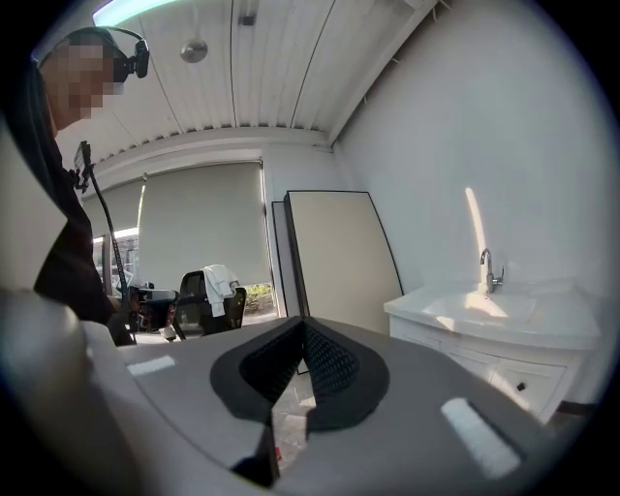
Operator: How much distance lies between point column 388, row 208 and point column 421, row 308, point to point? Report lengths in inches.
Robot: Estimated: 40 inches.
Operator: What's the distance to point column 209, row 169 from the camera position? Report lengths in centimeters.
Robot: I'd say 170 centimeters.
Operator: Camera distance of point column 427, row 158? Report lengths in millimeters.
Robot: About 864 millimeters.
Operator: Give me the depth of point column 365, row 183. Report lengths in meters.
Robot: 1.62 meters, roughly.
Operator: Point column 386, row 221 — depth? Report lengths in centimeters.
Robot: Maybe 140 centimeters.
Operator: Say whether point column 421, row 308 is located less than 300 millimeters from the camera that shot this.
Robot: No
